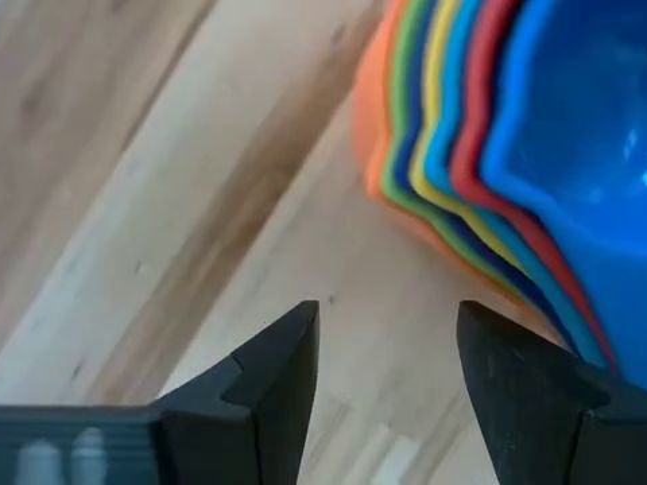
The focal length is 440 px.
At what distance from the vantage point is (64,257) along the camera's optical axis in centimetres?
13.0

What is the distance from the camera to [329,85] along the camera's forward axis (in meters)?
0.13

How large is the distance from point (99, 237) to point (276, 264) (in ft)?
0.17

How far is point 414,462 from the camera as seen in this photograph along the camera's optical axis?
15.6 centimetres

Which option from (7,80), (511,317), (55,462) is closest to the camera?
(55,462)

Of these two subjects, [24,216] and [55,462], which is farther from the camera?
[24,216]

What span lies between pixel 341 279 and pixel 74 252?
7.9cm

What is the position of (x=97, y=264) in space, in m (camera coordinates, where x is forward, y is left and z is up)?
(0.132, 0.066, -0.007)

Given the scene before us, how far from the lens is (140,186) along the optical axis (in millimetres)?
130

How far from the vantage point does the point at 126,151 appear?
12.8cm

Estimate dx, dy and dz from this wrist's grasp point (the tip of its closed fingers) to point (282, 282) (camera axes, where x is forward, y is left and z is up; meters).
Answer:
(0.031, 0.031, 0.007)

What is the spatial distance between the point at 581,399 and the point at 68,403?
0.14 meters

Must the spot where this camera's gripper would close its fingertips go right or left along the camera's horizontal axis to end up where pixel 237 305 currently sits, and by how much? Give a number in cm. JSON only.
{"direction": "left", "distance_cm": 4.5}

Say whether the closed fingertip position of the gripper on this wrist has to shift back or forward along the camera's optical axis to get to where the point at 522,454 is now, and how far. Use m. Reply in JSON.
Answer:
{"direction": "back", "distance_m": 0.035}

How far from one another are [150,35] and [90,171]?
42 mm

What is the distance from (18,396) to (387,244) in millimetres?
120

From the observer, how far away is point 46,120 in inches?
4.90

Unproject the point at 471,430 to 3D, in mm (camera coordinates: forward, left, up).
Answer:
(157, -55, -70)

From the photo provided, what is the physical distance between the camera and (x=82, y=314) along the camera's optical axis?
0.13m

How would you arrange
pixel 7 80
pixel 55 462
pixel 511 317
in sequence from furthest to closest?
pixel 511 317, pixel 7 80, pixel 55 462

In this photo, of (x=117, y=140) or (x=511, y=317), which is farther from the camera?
(x=511, y=317)

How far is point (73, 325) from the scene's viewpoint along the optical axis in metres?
0.13

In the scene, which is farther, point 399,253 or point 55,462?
point 399,253

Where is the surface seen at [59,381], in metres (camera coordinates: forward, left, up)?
(0.135, 0.079, -0.042)

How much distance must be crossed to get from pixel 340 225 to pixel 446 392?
2.84 inches

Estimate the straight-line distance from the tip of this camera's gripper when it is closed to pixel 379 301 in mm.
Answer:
36

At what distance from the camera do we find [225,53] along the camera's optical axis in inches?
5.02
